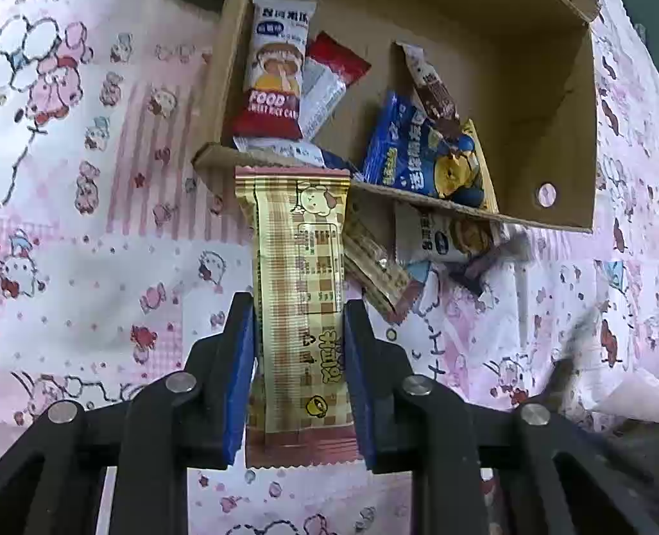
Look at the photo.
From the viewpoint of this photo, the rice cake pack located at 274,74 is 21.3 cm away.
Of the blue packet located at 414,154 and the pink cartoon-print cloth located at 51,158, the lower depth value goes to the pink cartoon-print cloth.
Ranking the plaid wafer bar located at 299,305 and the open cardboard box located at 561,132 by depth, the farther comes out as the open cardboard box.
